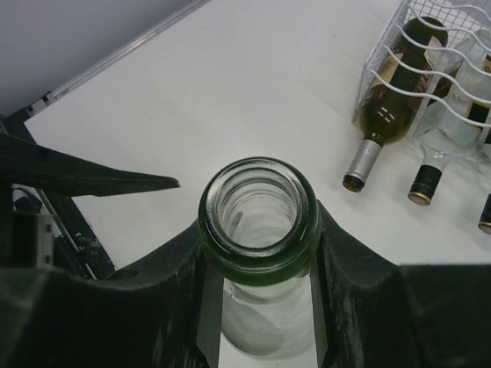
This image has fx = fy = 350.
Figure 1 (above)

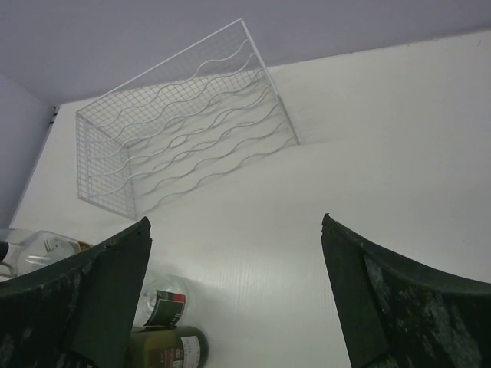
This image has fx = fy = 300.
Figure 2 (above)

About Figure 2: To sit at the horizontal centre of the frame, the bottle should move right.
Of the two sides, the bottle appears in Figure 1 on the right.
